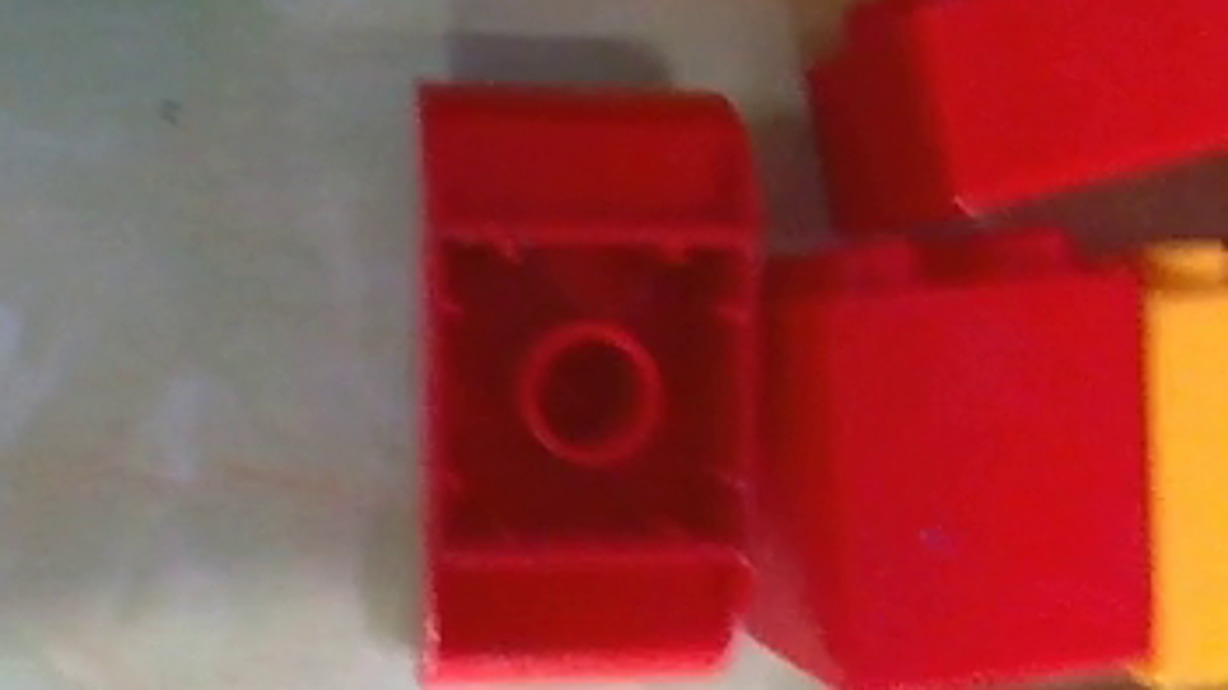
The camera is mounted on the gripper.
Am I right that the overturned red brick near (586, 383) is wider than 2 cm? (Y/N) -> Y.
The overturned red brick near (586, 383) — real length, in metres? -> Approx. 0.057 m.
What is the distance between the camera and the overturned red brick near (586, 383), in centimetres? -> Approx. 13.4 cm.
